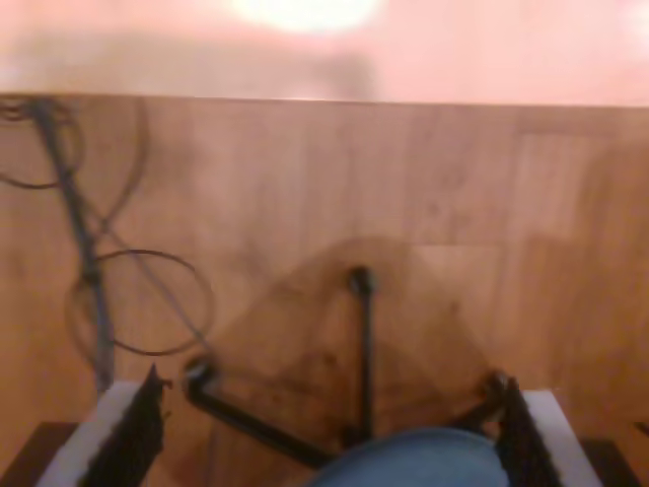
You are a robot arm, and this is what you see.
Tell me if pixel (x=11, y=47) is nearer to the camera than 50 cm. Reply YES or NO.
YES
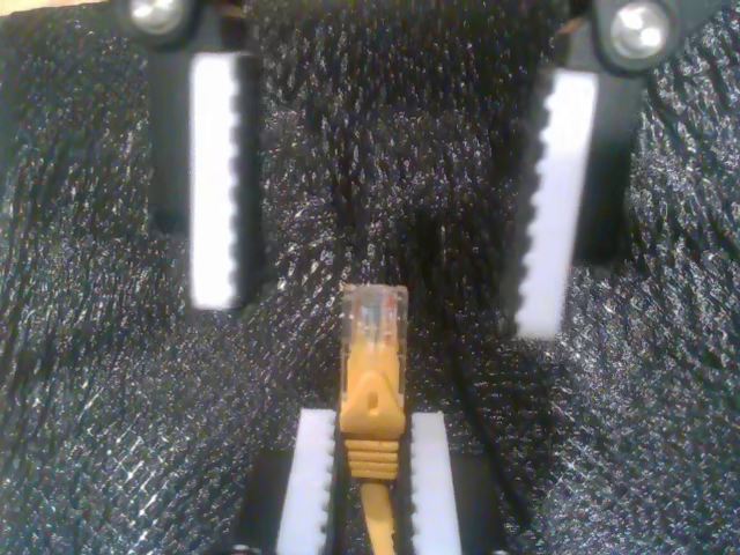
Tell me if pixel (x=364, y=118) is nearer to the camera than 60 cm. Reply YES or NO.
YES
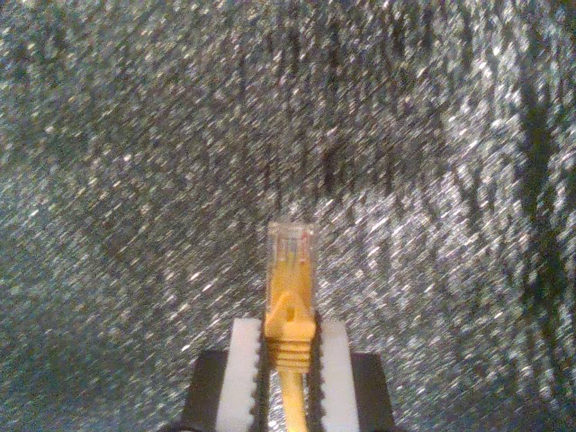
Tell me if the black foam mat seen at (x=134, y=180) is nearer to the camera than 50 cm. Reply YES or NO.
YES
